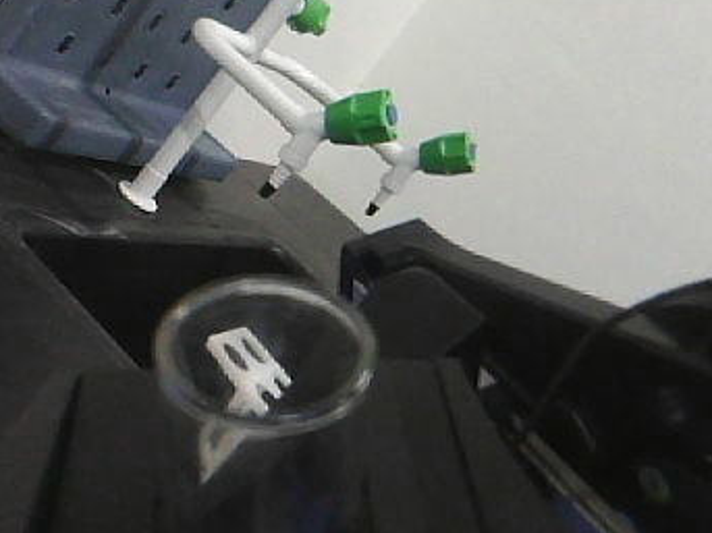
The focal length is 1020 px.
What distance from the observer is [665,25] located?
1.457 m

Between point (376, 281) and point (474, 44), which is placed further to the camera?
point (474, 44)

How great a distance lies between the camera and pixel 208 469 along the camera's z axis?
9.4cm

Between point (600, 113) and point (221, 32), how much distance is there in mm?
785

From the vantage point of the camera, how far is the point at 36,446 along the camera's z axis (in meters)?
0.096

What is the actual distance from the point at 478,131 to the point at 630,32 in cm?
25.2

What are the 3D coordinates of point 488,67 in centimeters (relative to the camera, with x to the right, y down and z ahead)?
(19.8, -29.7, 154.3)

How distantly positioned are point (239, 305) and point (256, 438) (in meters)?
0.018

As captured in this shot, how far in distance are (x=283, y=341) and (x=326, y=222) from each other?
53.48 inches

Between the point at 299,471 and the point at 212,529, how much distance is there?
10 millimetres

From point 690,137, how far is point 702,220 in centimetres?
11.4

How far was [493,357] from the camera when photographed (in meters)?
0.202

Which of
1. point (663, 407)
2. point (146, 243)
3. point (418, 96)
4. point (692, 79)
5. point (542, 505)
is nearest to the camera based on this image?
point (542, 505)

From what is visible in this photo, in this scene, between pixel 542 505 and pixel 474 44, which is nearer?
pixel 542 505

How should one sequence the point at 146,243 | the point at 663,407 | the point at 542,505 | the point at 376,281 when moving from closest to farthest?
the point at 542,505 < the point at 663,407 < the point at 376,281 < the point at 146,243

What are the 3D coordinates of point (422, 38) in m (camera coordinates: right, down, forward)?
(0.102, -0.350, 1.573)

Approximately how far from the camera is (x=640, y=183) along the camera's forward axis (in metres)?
1.480

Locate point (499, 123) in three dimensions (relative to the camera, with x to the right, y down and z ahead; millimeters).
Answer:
(211, -212, 1541)

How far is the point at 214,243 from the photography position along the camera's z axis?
3.391 feet

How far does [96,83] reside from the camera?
39.45 inches

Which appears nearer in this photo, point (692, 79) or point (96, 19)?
point (96, 19)

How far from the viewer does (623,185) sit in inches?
58.56

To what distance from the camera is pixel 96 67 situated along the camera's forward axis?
98.4 centimetres
